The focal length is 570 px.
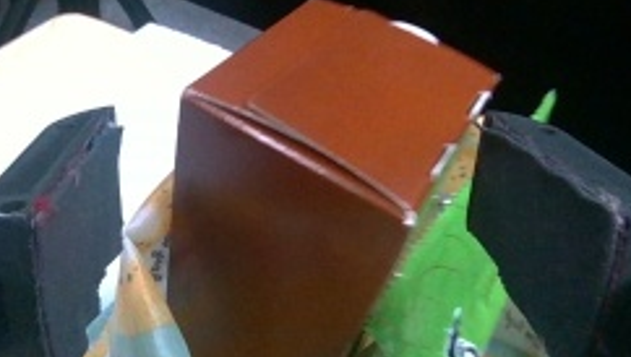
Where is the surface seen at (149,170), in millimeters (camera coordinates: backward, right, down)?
(-349, -105, -5)

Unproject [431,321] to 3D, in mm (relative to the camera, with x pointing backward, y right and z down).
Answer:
(-140, 26, 33)

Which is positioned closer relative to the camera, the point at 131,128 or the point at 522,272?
the point at 522,272

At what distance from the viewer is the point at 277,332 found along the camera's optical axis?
5.16 inches

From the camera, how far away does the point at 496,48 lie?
1160 mm

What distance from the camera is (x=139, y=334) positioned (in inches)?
3.68

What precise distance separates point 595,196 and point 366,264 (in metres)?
0.044

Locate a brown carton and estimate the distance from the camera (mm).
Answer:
[319,196], 109 mm

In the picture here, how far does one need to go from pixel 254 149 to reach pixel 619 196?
6.0cm

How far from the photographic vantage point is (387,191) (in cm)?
10.5

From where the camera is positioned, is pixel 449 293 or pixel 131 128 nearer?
pixel 449 293

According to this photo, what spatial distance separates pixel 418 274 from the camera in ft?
0.467

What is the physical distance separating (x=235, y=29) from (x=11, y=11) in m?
0.545

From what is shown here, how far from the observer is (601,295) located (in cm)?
7.9

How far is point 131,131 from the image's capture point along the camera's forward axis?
0.374 m

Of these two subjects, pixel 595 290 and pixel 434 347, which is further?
pixel 434 347

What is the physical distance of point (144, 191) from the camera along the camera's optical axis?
13.25 inches
